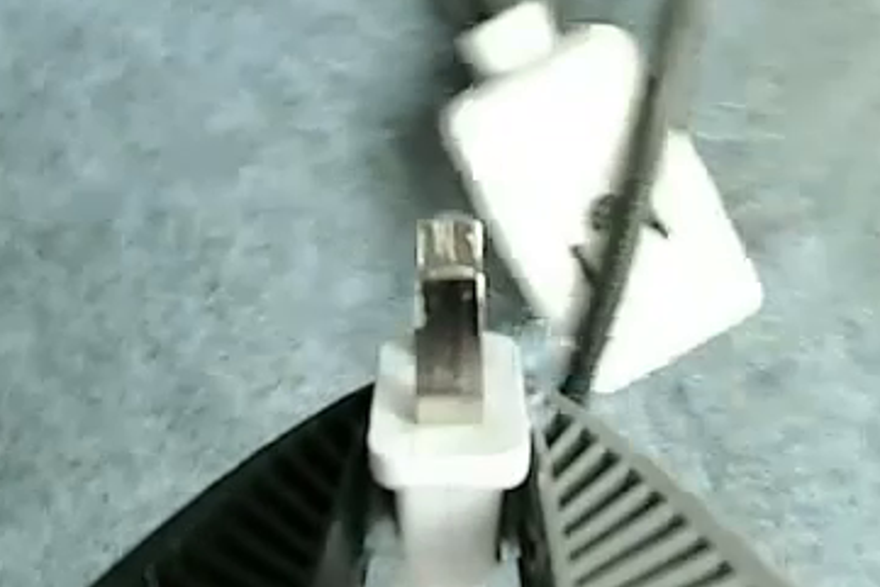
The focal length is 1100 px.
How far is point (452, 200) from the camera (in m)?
0.177
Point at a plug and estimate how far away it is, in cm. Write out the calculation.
Position in the image: (449, 405)
Edges: (371, 466), (527, 466)
Span in the image = 527 - 371 = 156 px
Physical span ≈ 1.6 cm
Depth = focal length · physical span / span in the image = 1100 · 1.6 / 156 = 11.3 cm
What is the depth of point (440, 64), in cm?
16.9
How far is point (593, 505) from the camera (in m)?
0.104
